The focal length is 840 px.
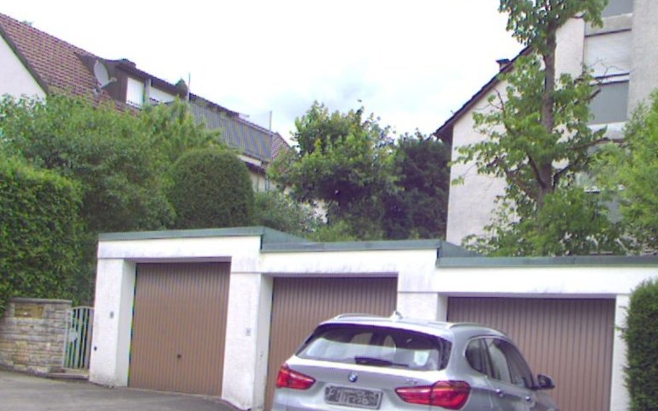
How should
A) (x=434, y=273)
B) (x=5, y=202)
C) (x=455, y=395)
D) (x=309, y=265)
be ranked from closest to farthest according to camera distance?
(x=455, y=395)
(x=434, y=273)
(x=309, y=265)
(x=5, y=202)

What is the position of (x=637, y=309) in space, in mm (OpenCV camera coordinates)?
(3456, 1101, 9153)

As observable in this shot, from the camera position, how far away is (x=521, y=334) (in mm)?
10818

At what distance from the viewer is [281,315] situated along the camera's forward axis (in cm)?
1319

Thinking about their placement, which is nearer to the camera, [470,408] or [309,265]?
[470,408]

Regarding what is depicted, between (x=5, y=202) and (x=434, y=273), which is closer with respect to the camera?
(x=434, y=273)

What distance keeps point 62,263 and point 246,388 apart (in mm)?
6336

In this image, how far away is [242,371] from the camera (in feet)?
43.1

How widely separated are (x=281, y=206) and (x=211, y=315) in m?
11.2

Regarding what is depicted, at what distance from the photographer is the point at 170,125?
88.7 feet

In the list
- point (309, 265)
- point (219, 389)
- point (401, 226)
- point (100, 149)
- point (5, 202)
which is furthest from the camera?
point (401, 226)

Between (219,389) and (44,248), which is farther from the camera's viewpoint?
(44,248)

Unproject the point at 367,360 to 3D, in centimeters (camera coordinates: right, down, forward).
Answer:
(33, 127, 710)

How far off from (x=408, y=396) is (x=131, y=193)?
47.1ft

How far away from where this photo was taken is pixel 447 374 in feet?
20.6

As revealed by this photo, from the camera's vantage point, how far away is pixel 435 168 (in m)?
31.2

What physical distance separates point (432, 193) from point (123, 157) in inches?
614

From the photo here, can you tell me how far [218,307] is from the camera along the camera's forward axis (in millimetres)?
13990

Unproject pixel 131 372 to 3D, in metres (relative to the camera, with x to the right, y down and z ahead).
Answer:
(-3.44, 2.81, 14.92)

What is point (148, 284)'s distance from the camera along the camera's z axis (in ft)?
49.4

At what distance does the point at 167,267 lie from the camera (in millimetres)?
14829

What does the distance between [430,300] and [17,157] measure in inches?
429

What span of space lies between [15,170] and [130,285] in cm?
366
